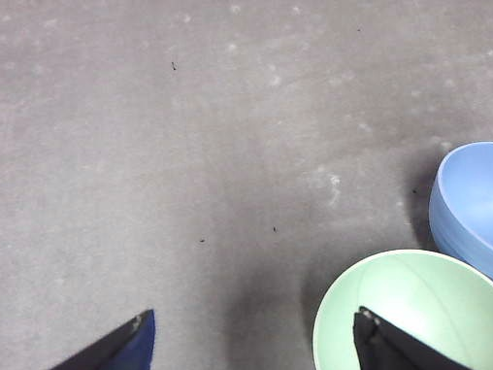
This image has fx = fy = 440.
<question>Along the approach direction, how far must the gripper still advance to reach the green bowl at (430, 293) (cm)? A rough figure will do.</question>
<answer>20</answer>
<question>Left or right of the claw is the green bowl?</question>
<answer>right</answer>
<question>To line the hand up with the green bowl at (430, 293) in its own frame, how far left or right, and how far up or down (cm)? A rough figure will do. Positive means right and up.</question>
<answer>(14, -10)</answer>
